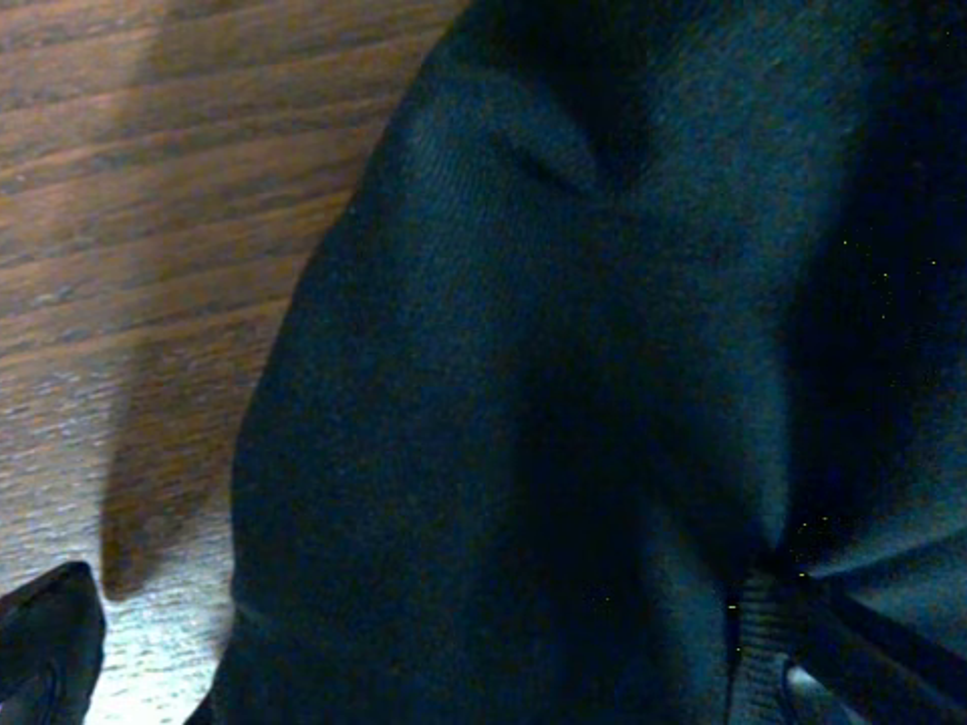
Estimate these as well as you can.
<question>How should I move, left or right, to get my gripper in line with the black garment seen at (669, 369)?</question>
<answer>The black garment seen at (669, 369)? right.</answer>
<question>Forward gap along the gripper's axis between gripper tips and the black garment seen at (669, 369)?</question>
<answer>1.2 cm forward.</answer>
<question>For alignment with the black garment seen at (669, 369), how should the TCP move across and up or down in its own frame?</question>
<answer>It's 3.6 cm right and 3.1 cm up.</answer>
